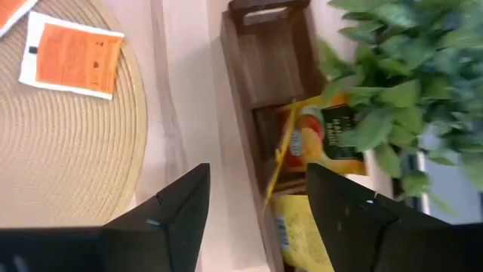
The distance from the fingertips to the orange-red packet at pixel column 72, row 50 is 22.6 cm.
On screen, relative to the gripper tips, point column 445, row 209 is lower.
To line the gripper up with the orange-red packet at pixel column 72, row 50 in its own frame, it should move 16.7 cm to the left and 5.0 cm up.
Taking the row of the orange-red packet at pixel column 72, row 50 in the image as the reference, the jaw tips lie below it.
